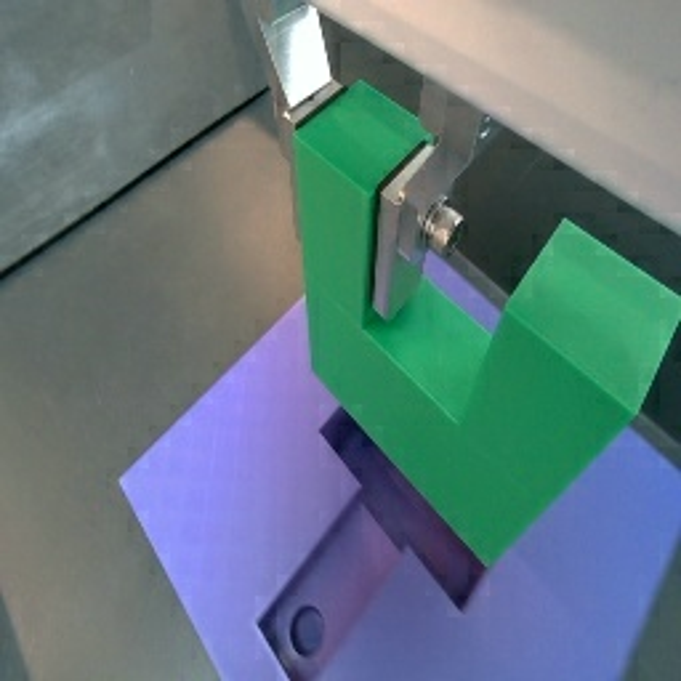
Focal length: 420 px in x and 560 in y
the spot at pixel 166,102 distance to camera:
423 mm
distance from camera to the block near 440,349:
146 mm
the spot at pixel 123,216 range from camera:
396 mm
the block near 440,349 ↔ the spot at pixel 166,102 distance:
394 mm
